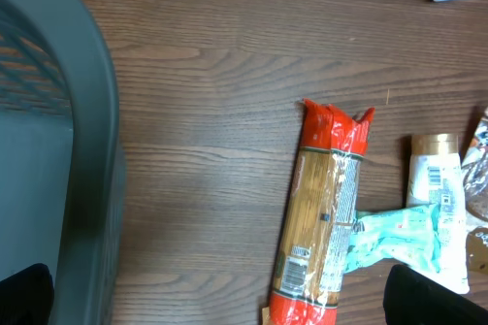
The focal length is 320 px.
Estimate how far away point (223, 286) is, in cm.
40.3
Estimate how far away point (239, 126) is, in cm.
40.1
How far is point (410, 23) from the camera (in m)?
0.418
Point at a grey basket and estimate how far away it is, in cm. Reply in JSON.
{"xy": [6, 58], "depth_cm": 19.5}
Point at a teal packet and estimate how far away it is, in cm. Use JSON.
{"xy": [394, 234], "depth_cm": 38.8}
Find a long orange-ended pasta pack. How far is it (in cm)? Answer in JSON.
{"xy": [300, 313], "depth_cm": 37.6}
